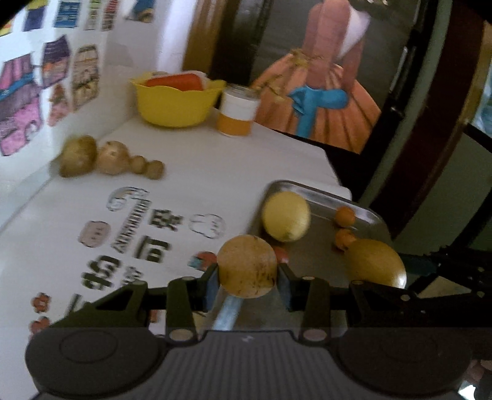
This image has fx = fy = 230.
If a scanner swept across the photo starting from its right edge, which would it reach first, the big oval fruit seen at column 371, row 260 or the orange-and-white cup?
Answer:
the big oval fruit
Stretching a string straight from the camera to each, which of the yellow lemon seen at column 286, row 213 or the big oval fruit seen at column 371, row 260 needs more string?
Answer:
the yellow lemon
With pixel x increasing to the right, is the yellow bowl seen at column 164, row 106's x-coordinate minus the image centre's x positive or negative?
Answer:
negative
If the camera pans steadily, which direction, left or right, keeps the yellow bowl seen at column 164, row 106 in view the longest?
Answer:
left
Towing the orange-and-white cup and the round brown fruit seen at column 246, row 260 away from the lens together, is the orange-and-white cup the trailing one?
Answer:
no
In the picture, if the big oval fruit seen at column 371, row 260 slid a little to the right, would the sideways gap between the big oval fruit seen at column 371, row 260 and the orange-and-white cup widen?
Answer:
yes
